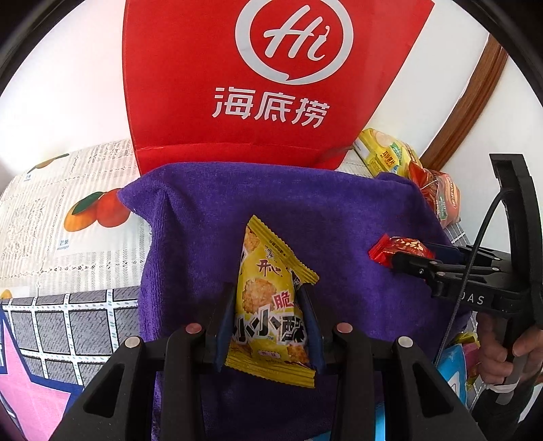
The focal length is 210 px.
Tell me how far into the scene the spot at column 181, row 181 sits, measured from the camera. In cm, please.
15.2
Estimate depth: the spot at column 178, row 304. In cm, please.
11.4
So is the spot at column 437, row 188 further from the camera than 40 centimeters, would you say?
No
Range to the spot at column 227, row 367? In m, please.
0.116
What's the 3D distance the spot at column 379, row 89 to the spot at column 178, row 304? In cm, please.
24.1
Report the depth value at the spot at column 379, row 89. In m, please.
0.138
